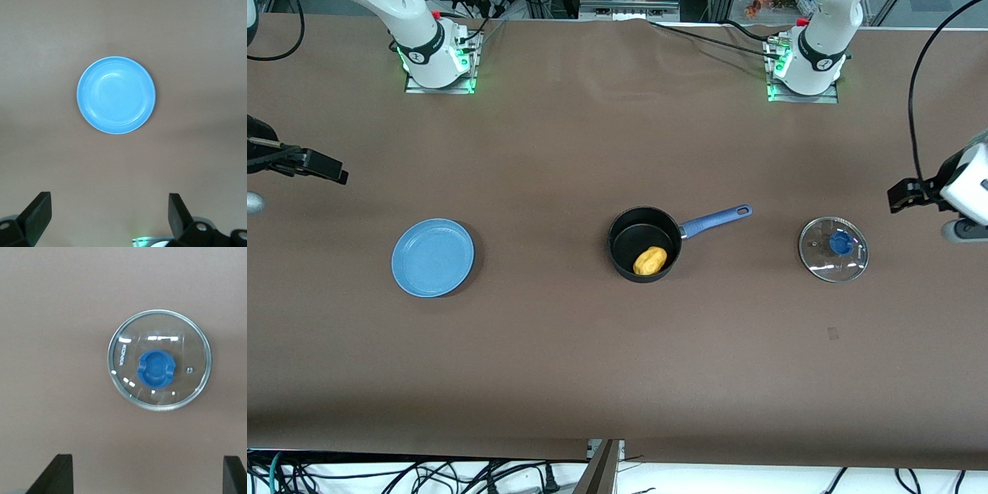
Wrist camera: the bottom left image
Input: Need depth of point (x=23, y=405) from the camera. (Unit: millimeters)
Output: approx. 616 mm
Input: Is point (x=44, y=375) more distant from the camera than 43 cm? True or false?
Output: true
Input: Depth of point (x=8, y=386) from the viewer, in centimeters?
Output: approx. 61.1 cm
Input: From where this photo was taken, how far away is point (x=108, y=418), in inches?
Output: approx. 23.1 in
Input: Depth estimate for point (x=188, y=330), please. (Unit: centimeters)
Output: approx. 51.1 cm
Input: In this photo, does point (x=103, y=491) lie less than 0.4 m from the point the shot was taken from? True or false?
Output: false
